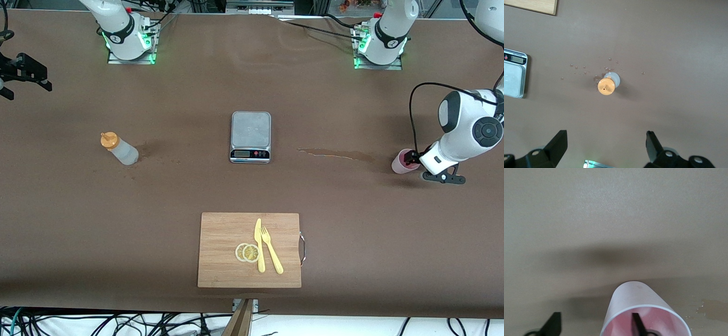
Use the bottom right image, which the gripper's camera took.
> What's the lateral misalignment of the cup located at (633, 297) relative to the jaws?
Just about 36 mm right.
